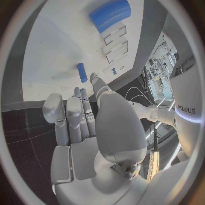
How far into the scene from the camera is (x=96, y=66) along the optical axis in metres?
0.182

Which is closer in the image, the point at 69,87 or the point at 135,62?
the point at 69,87

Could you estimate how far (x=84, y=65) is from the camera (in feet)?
0.501

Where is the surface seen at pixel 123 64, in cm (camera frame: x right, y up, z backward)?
(10.7, 13.9, -23.0)

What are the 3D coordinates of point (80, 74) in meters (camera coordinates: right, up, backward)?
(-0.049, 0.054, -0.126)

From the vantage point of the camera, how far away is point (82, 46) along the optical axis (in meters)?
0.100

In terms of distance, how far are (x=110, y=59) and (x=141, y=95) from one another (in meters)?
0.727

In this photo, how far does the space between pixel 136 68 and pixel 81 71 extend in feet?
1.303

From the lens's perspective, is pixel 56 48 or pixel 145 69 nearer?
pixel 56 48

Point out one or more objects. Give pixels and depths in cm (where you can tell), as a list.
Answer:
- peg (82, 72): 12.5 cm
- thick blue cylinder (110, 14)

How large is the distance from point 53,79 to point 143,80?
0.914 meters

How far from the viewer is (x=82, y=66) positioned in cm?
12.9

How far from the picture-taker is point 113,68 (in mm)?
223

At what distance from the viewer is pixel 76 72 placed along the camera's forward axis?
160 mm

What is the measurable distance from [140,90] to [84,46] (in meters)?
0.791

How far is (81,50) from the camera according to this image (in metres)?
0.105

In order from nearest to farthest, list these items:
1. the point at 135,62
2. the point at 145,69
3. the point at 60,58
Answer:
the point at 60,58, the point at 135,62, the point at 145,69

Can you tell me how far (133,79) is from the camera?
58.6 cm
